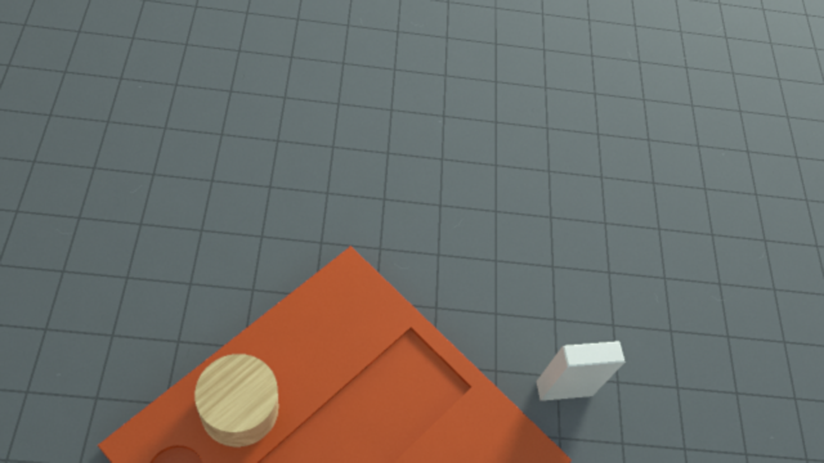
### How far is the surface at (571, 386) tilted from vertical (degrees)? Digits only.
0

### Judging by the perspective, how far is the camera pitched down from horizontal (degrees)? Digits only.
59

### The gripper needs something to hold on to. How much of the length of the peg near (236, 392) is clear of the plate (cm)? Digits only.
2.8

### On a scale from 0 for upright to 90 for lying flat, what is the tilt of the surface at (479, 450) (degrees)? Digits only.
90

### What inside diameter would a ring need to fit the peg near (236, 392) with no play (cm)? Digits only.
4.3

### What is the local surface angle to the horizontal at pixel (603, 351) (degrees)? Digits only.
0

